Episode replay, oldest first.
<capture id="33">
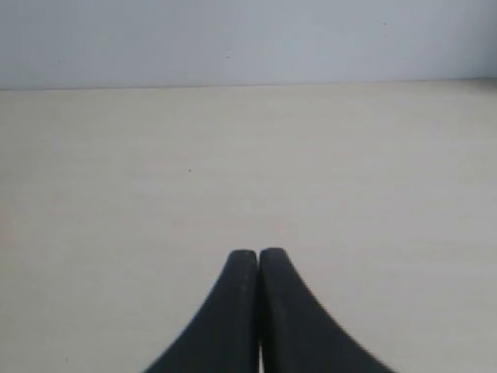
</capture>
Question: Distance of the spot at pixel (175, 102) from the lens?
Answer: about 0.65 metres

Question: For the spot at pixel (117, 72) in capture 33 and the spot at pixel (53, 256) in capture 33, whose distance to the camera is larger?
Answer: the spot at pixel (117, 72) in capture 33

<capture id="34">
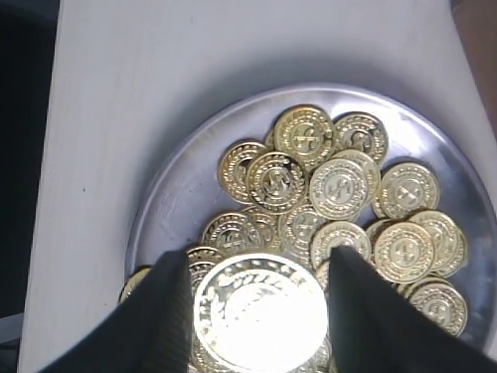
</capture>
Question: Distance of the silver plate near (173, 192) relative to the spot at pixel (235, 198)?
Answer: about 0.03 metres

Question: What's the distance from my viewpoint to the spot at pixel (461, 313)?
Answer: about 0.28 metres

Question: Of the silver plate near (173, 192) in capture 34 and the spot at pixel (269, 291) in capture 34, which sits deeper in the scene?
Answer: the silver plate near (173, 192) in capture 34

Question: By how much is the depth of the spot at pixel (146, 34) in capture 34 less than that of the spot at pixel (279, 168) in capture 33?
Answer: 0.25 metres

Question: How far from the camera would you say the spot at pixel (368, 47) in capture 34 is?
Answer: about 0.27 metres

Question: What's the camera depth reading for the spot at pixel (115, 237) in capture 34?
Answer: about 0.26 metres

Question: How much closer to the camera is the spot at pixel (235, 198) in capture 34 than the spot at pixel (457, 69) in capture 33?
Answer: 0.38 metres

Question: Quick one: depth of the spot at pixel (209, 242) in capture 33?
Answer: about 0.42 metres

